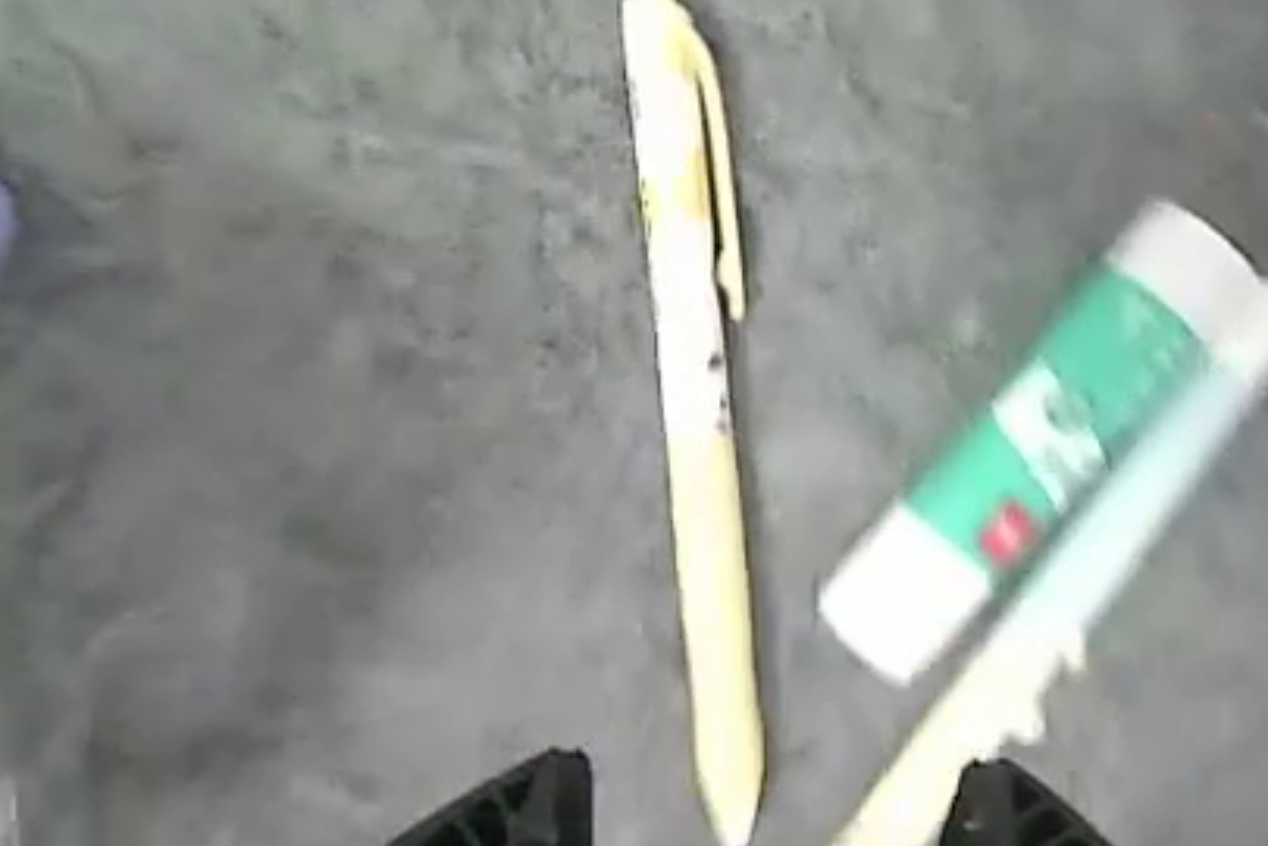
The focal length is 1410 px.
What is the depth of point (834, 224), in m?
0.229
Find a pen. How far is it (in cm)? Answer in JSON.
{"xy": [674, 92], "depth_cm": 22.2}
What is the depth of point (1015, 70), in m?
0.226
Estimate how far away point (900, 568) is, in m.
0.221
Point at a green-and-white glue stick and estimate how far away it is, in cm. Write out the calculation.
Position in the image: (1134, 333)
Opposite edges: (858, 656), (1220, 236)
Size in pixels = √((1220 - 858)² + (656 - 236)²) = 554 px
Actual size ≈ 8.5 cm
Distance = focal length · actual size / size in pixels = 1410 · 8.5 / 554 = 21.6 cm
